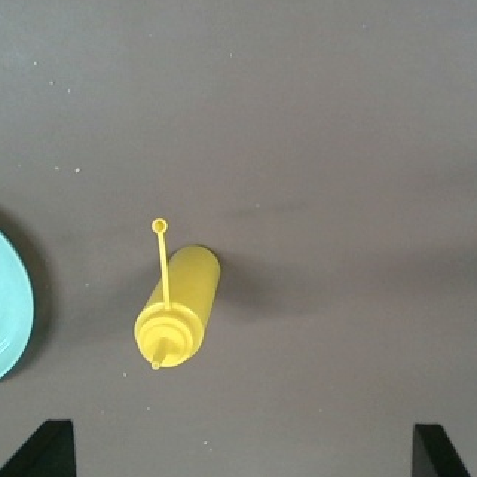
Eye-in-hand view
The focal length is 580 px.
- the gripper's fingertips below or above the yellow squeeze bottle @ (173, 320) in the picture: below
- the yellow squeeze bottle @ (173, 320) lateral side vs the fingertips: left
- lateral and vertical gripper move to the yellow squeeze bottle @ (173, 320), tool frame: left 2.5 inches and down 1.1 inches
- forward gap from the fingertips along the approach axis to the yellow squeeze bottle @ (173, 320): 8.6 inches
